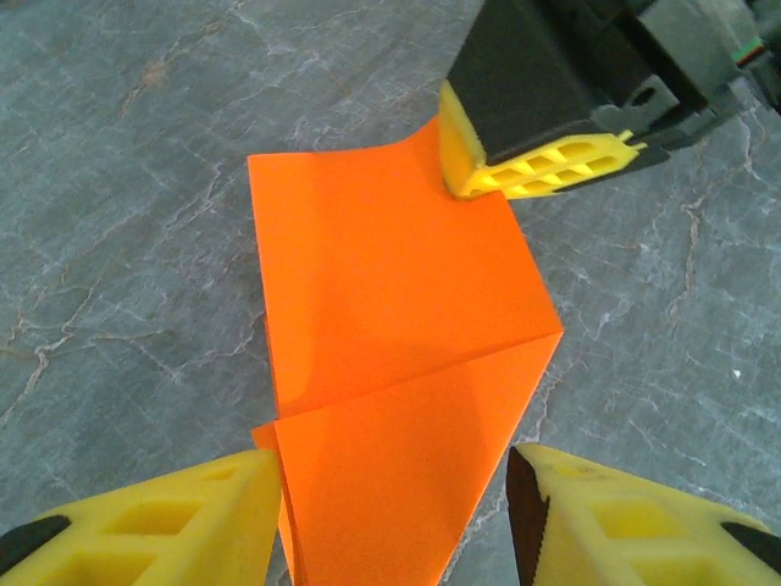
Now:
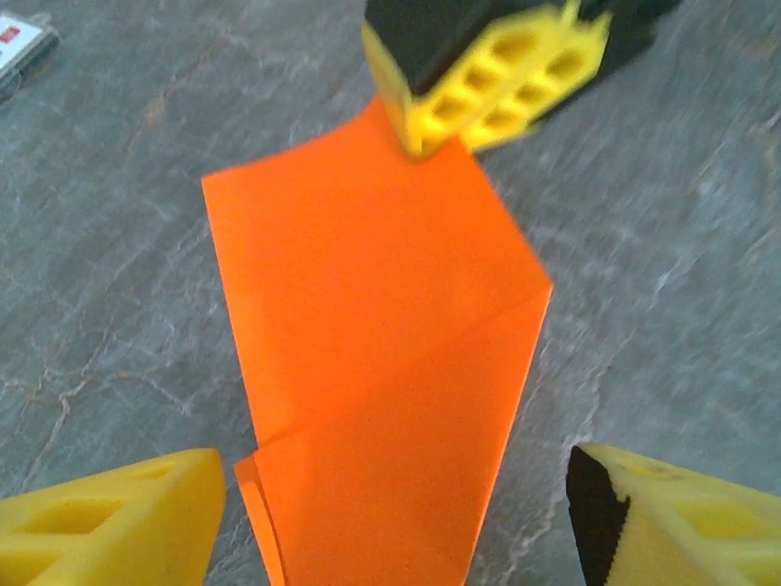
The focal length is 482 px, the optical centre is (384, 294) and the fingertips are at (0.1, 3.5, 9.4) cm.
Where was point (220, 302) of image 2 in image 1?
[217, 278]
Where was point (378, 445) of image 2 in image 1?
[391, 433]
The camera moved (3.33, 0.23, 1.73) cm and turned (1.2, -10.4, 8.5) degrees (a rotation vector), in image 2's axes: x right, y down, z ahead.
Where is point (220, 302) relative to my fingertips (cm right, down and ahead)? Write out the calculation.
Match in image 1: (217, 278)
Lens distortion: small
With the camera's turn undone = (217, 278) rotated by (-1.2, 10.4, -8.5) degrees = (310, 306)
Disparity in x = 310 − 220 = 90 px
Pixels from centre = 310 − 384 = -74 px
Depth = (focal length × move right − pixels from centre × move ahead) / disparity = (482 × 3.33 − (-74) × 1.73) / 90 = (1605.06 − (-128.02)) / 90 = 1733.08 / 90 = 19.3 cm
Right of the camera = (x − centre x) × depth / focal length = (220 − 384) × 19.3 / 482 = -6.6 cm
Down from the camera = (y − centre y) × depth / focal length = (302 − 294) × 19.3 / 482 = 0.3 cm
From the fingertips = (right, down, depth) − fingertips = (-6.6, 0.3, 19.3) − (0.1, 3.5, 9.4) = (-6.7, -3.2, 9.9) cm
Would the fingertips close on that exact spot? no
